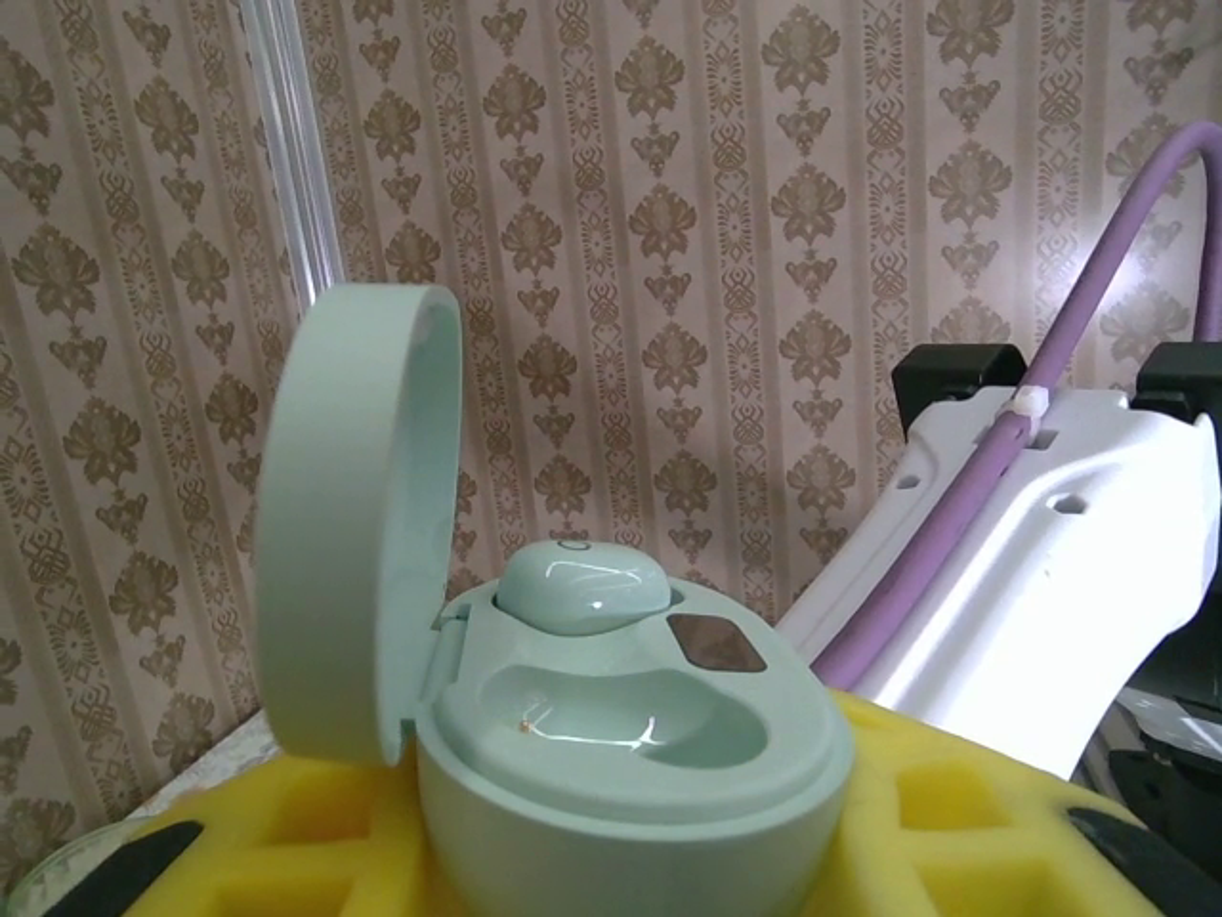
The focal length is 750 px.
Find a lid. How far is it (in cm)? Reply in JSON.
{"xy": [358, 488], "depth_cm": 4.9}
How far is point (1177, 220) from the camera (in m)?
0.63
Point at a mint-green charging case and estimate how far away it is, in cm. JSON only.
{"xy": [652, 765], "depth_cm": 5.6}
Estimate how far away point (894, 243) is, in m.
0.69
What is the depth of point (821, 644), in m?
0.14
